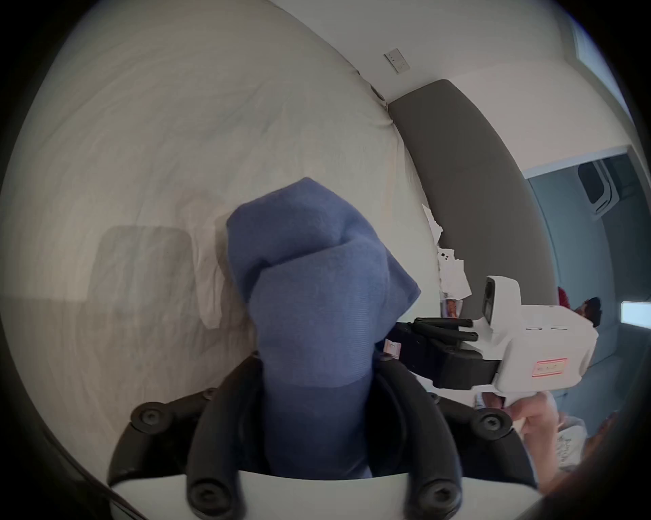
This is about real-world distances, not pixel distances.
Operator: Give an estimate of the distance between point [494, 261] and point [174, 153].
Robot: Somewhere around 88.8 cm.
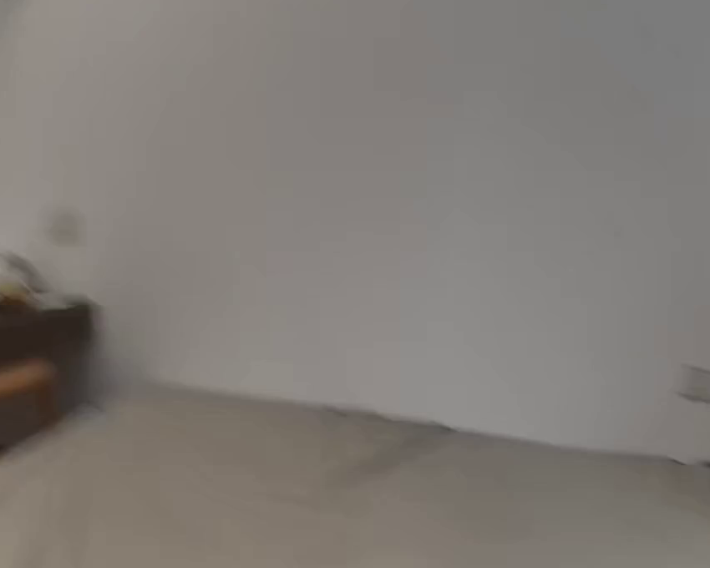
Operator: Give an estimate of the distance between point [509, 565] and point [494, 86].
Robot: Somewhere around 121.8 cm.
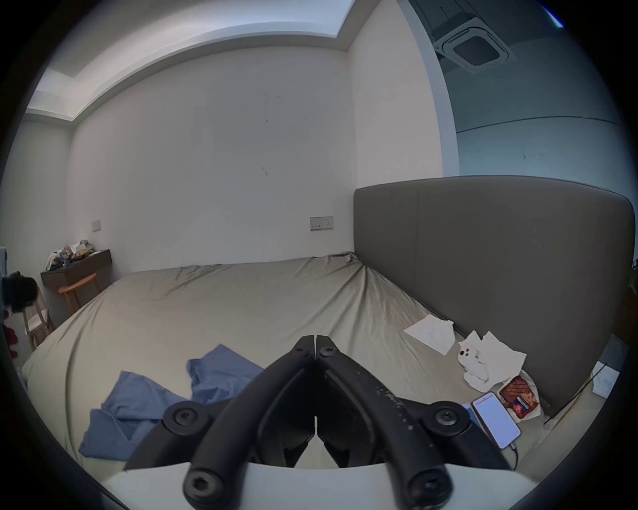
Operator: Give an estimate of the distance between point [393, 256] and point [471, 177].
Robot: Somewhere around 53.7 cm.
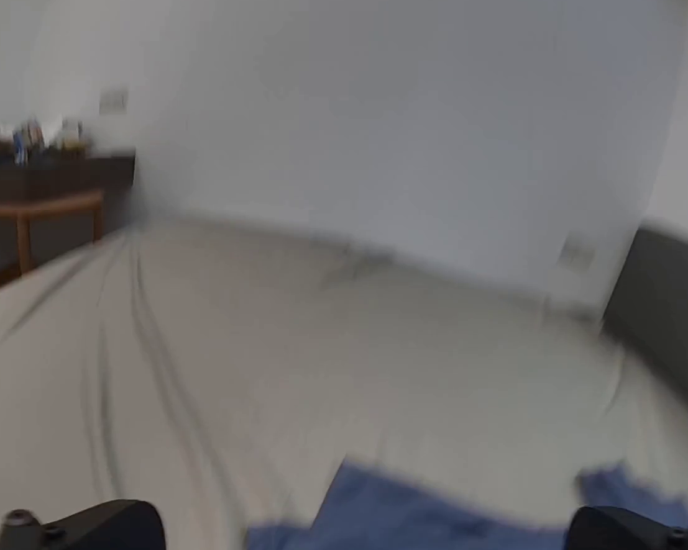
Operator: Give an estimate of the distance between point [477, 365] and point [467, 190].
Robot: Somewhere around 82.1 cm.
